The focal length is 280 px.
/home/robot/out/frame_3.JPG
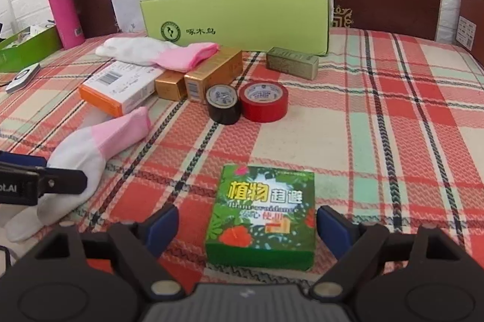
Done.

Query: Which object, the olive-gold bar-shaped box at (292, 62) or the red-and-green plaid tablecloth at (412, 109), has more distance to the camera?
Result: The olive-gold bar-shaped box is more distant.
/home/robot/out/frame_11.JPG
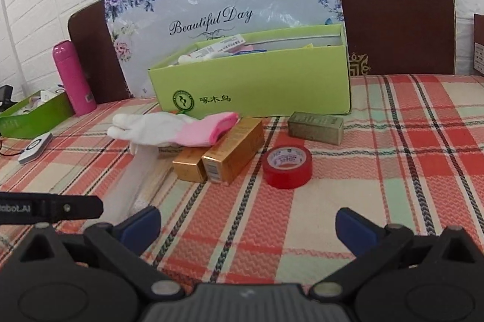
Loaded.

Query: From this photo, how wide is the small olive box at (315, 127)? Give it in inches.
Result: It's about 1.2 inches across.
